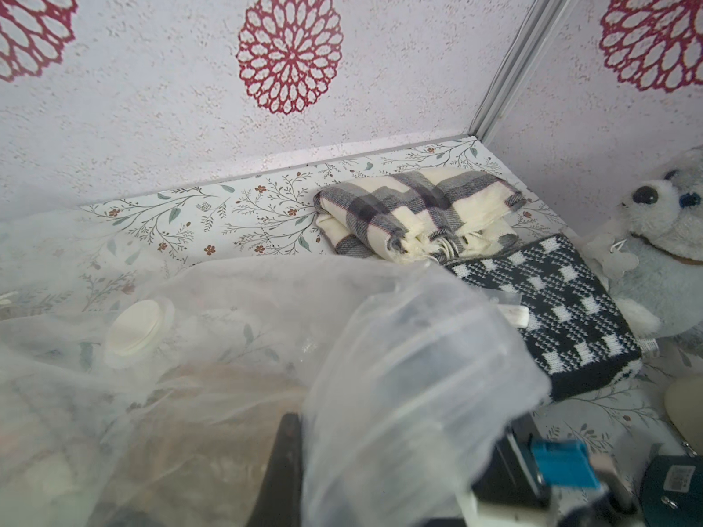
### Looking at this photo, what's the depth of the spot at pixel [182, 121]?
Somewhere near 42.2 centimetres.

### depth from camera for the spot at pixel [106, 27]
About 31.2 centimetres.

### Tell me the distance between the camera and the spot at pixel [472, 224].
Looks like 43.9 centimetres.

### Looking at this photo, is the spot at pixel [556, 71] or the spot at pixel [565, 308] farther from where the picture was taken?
The spot at pixel [556, 71], it's more distant.

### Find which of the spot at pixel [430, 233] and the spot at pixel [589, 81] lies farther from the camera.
The spot at pixel [589, 81] is further.

